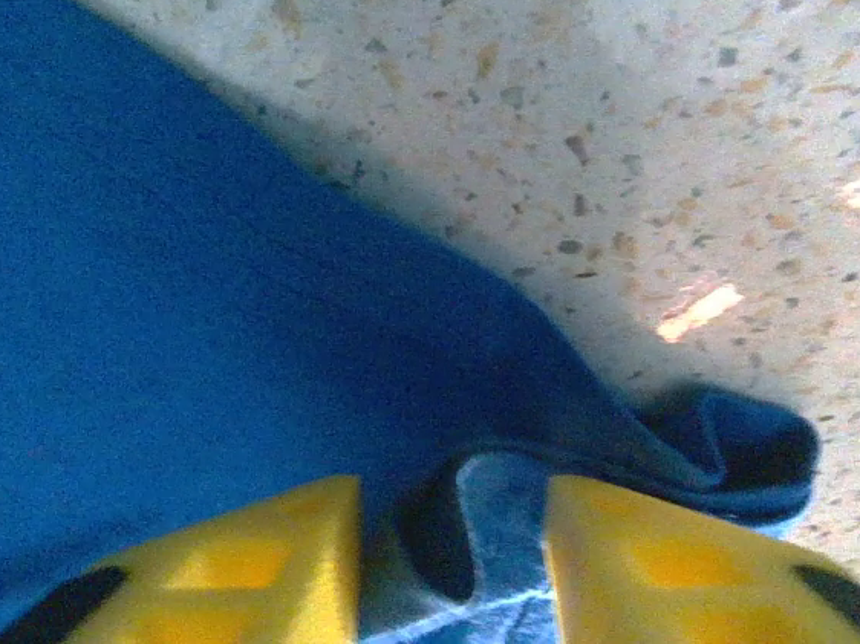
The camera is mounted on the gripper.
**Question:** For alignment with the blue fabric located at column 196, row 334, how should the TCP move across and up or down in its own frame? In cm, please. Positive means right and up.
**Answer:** (-4.1, 2.3)

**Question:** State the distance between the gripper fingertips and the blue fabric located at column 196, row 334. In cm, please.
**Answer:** 4.9

